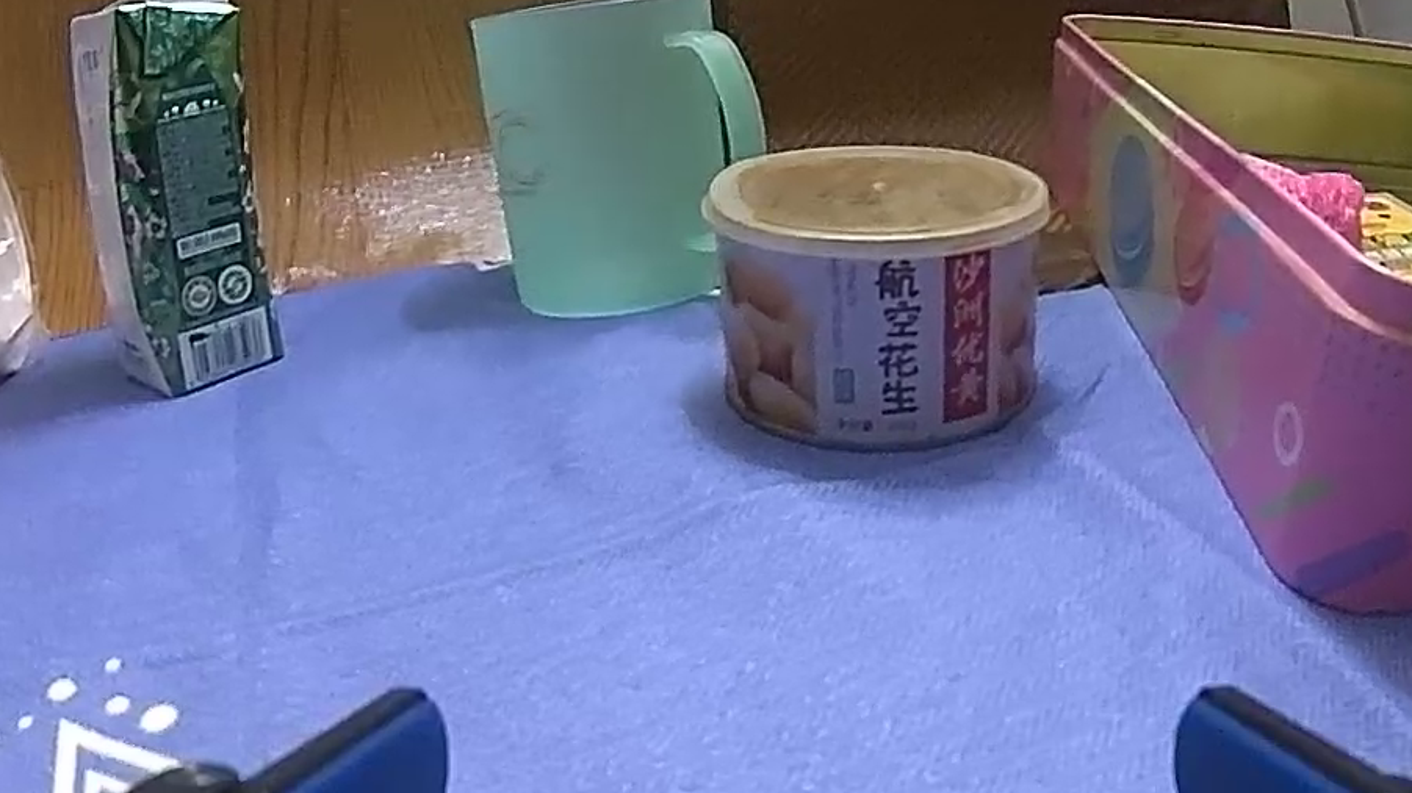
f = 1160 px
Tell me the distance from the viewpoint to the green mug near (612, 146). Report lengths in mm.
It's about 334 mm away.
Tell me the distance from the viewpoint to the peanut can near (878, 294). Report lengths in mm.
It's about 255 mm away.
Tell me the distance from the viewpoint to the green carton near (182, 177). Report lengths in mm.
It's about 296 mm away.
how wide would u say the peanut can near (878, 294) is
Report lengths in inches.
roughly 3.0 in
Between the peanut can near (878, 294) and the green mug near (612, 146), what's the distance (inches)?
The distance is about 4.8 in.
